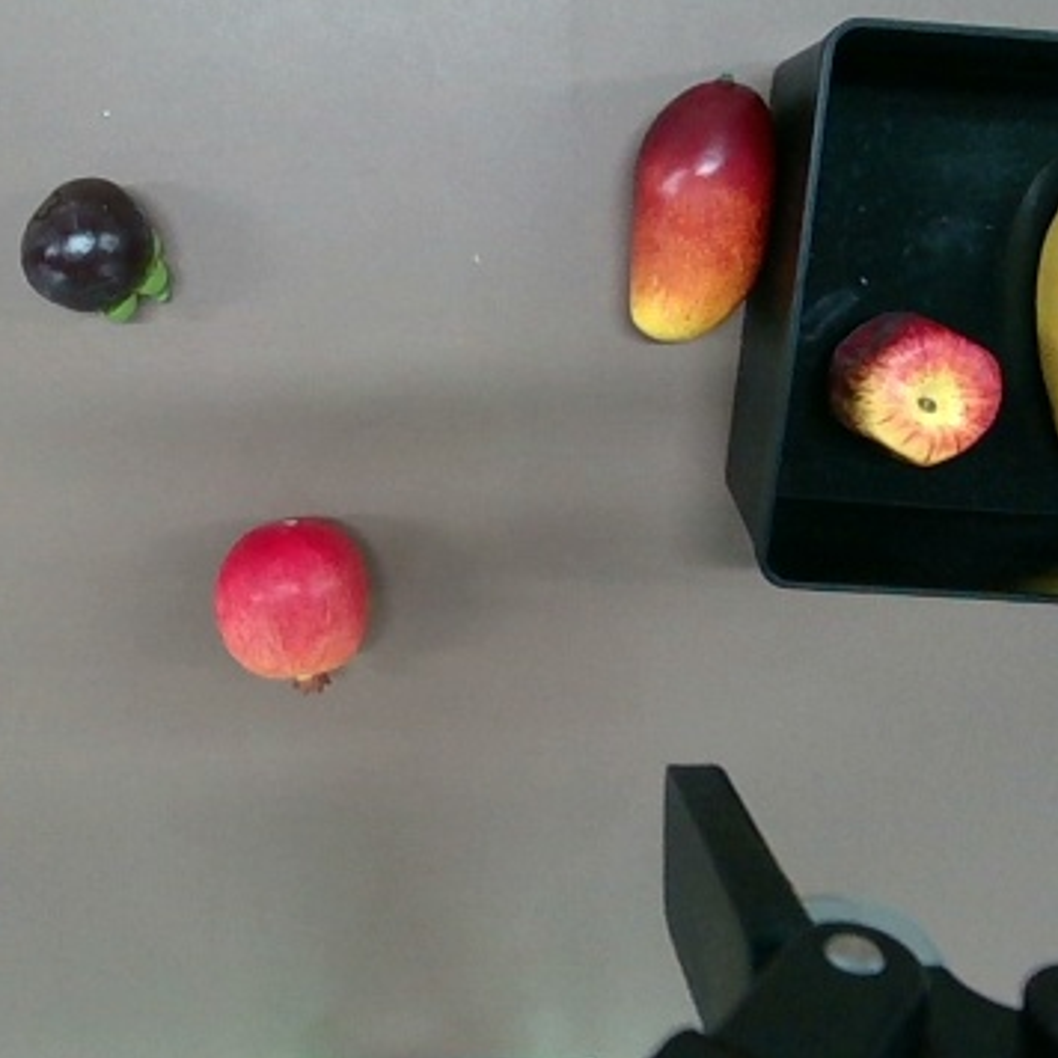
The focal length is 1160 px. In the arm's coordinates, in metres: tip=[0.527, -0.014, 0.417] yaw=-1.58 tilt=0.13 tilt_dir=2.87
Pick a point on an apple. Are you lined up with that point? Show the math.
Apple: at (913, 384)
Going straight down, the gripper lands at: (410, 308)
Gap right in the picture ≈ 0.228 m
Gap up in the picture ≈ -0.029 m
Picture right, in the arm's axes = (cos(yaw), sin(yaw)) = (cos(-1.58), sin(-1.58)) = (-0.009, -1.000)
Picture up, in the arm's axes = (-sin(yaw), cos(yaw)) = (1.000, -0.009)
Move = gap right * picture right + gap up * picture up = 0.228 * (-0.009, -1.000) + (-0.029) * (1.000, -0.009) = (-0.031, -0.228) m
New position = tip + move = (0.527, -0.014) + (-0.031, -0.228) = (0.496, -0.242) m
Length of the move = sqrt((-0.031)^2 + (-0.228)^2) = 0.230 m
Lined up (within 0.02 m)? 0.230 >= 0.02, so no
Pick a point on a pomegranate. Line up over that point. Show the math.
Pomegranate: at (292, 583)
Going straight down, the gripper lands at: (410, 308)
Gap right in the picture ≈ -0.056 m
Gap up in the picture ≈ -0.120 m
Picture right, in the arm's axes = (cos(yaw), sin(yaw)) = (cos(-1.58), sin(-1.58)) = (-0.009, -1.000)
Picture up, in the arm's axes = (-sin(yaw), cos(yaw)) = (1.000, -0.009)
Move = gap right * picture right + gap up * picture up = -0.056 * (-0.009, -1.000) + (-0.120) * (1.000, -0.009) = (-0.119, 0.057) m
New position = tip + move = (0.527, -0.014) + (-0.119, 0.057) = (0.408, 0.043) m
Length of the move = sqrt((-0.119)^2 + 0.057^2) = 0.132 m
Already lined up (within 0.02 m)? 0.132 >= 0.02, so no
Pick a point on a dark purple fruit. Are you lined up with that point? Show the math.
Dark purple fruit: at (87, 251)
Going straight down, the gripper lands at: (410, 308)
Gap right in the picture ≈ -0.143 m
Gap up in the picture ≈ 0.039 m
Picture right, in the arm's axes = (cos(yaw), sin(yaw)) = (cos(-1.58), sin(-1.58)) = (-0.009, -1.000)
Picture up, in the arm's axes = (-sin(yaw), cos(yaw)) = (1.000, -0.009)
Move = gap right * picture right + gap up * picture up = -0.143 * (-0.009, -1.000) + 0.039 * (1.000, -0.009) = (0.040, 0.143) m
New position = tip + move = (0.527, -0.014) + (0.040, 0.143) = (0.567, 0.129) m
Length of the move = sqrt(0.040^2 + 0.143^2) = 0.148 m
Lined up (within 0.02 m)? 0.148 >= 0.02, so no
